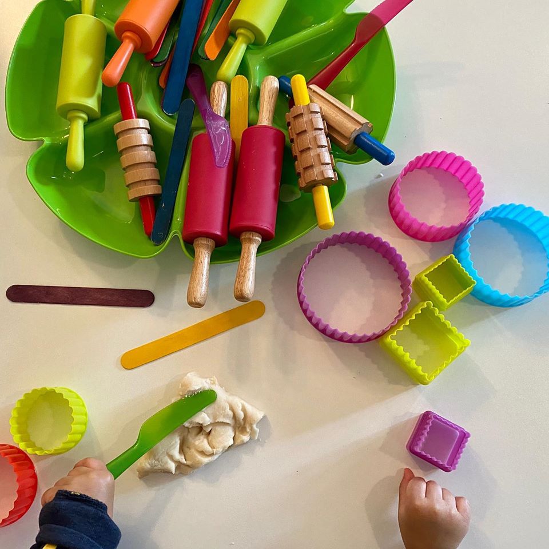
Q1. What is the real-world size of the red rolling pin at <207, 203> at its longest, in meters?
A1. around 0.218 m

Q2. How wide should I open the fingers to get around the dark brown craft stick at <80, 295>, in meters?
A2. around 0.017 m

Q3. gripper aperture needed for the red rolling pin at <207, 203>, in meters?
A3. around 0.042 m

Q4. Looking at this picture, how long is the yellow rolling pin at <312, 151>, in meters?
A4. around 0.152 m

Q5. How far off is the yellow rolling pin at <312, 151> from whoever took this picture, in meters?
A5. around 0.742 m

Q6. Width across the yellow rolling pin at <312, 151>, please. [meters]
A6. around 0.037 m

